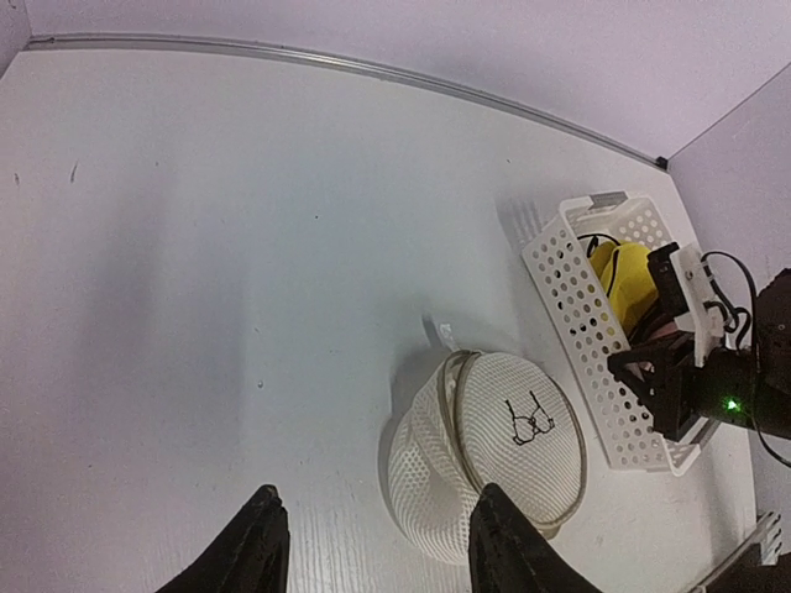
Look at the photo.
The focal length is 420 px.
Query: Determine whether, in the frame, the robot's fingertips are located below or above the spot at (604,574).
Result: above
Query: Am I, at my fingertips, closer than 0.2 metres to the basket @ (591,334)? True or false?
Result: false
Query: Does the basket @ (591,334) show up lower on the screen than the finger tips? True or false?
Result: false
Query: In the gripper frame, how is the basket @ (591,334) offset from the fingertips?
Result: right: 0.205 metres, down: 0.116 metres, forward: 0.266 metres
